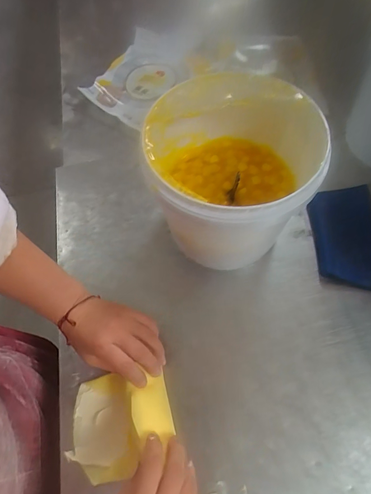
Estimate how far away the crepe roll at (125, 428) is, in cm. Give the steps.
Endpoints: (115, 374), (115, 482)
Physical span: about 12.1 cm
Apparent span = 482 - 374 = 108 px
Focal length: about 320 px
Distance = focal length * physical span / apparent span = 320 * 12.1 / 108 = 35.9 cm
